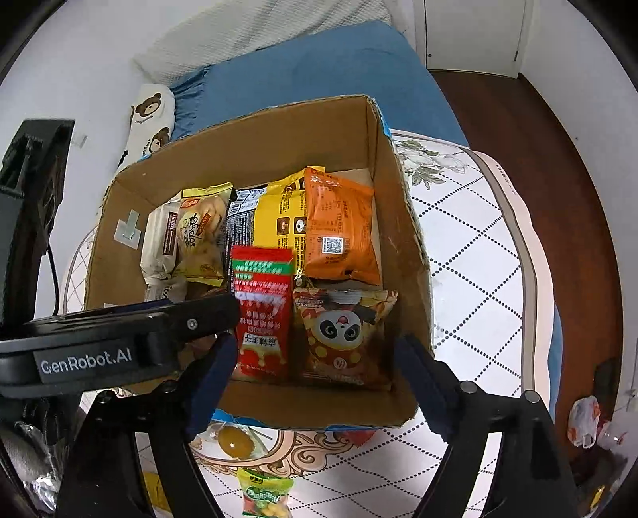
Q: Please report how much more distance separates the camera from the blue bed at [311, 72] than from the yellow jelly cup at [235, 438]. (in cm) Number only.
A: 54.5
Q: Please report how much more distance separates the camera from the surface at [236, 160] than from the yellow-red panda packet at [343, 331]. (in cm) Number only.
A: 6.6
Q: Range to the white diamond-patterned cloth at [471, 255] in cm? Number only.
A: 21.1
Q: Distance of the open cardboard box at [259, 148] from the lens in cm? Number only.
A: 22.6
